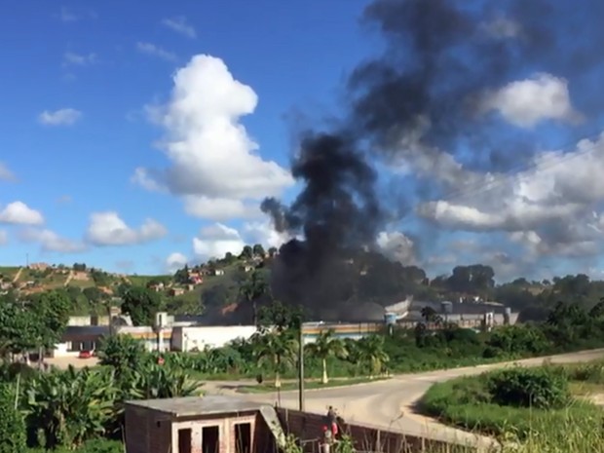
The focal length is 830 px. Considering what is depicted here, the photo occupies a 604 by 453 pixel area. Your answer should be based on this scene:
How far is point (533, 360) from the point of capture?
55812mm

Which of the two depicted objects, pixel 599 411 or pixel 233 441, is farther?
pixel 233 441

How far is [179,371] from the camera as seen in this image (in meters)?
32.4

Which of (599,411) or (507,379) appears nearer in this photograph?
(599,411)

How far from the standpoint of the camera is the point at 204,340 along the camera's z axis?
2756 inches

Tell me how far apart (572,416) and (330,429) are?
14363mm

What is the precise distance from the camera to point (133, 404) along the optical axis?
27234 millimetres

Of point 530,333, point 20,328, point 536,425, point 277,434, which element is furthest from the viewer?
point 530,333

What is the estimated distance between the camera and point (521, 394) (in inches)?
1267

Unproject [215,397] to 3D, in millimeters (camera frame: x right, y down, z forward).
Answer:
(-2894, 5756, 27859)

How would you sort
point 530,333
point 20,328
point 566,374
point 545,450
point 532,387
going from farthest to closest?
point 530,333, point 20,328, point 566,374, point 532,387, point 545,450

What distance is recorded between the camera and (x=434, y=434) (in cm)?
826

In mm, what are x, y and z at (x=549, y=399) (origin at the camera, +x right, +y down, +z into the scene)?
(8758, 6125, 29312)

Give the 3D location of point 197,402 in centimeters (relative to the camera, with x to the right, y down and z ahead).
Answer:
(-336, 566, 2662)

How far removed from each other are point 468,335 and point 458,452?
61.4m

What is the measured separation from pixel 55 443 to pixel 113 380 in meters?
4.59

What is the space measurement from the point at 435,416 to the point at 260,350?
17682 millimetres

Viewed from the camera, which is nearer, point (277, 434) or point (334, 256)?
point (277, 434)

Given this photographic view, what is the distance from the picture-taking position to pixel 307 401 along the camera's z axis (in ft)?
119

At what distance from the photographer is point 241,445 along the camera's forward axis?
23.1 m

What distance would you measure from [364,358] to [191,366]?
38.5ft

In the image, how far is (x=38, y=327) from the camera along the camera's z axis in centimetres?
5266

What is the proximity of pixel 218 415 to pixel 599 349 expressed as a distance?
47.4 meters
